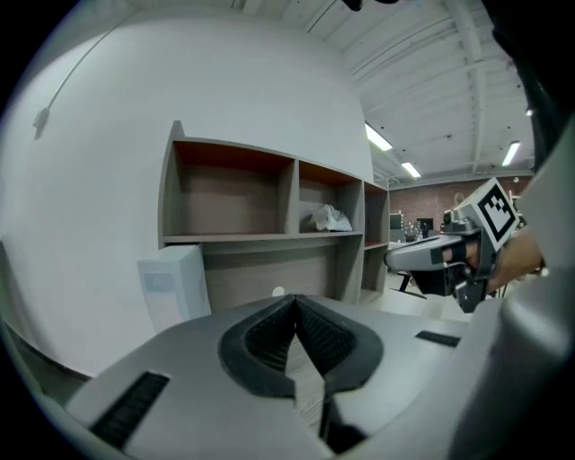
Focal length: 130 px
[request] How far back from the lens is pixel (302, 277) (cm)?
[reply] about 53.2 cm
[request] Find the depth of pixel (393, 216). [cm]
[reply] about 252.3 cm
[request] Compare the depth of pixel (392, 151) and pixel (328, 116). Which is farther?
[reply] pixel (392, 151)
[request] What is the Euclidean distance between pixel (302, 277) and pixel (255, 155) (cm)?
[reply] about 46.1 cm
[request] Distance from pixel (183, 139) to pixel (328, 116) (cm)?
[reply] about 71.0 cm
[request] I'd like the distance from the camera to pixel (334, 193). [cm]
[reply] about 60.1 cm
